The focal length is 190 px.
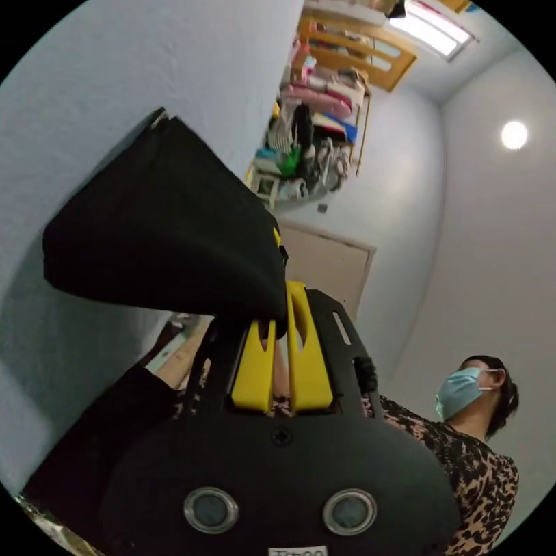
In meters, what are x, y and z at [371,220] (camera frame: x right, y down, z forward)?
(1.229, -0.766, 2.318)

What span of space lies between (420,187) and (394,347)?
8.046 ft

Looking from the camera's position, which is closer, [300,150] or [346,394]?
[346,394]

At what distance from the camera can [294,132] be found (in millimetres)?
1538

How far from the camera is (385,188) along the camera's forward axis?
88.92 inches

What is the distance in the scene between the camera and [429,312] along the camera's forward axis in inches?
91.84

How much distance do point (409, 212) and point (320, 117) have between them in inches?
67.96

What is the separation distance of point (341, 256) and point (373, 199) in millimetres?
905

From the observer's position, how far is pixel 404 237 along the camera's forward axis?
91.24 inches

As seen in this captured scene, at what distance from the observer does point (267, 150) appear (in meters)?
1.653

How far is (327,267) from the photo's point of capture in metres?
2.385

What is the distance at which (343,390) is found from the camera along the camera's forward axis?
0.061 m

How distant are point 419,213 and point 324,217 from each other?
1468 mm

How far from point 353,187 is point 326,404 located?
2.723 m

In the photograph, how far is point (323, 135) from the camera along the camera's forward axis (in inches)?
71.84

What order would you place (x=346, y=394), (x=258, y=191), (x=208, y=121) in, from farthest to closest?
(x=258, y=191), (x=208, y=121), (x=346, y=394)

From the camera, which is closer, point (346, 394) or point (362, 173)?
point (346, 394)

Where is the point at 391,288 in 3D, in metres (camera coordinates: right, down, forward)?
(1.564, 0.129, 2.395)

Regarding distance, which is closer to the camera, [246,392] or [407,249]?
[246,392]

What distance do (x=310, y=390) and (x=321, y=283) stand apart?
7.895 feet

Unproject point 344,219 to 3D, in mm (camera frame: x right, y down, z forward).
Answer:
(846, -758, 2334)

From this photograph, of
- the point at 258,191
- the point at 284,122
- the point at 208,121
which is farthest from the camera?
the point at 258,191

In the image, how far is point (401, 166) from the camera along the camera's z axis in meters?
2.207
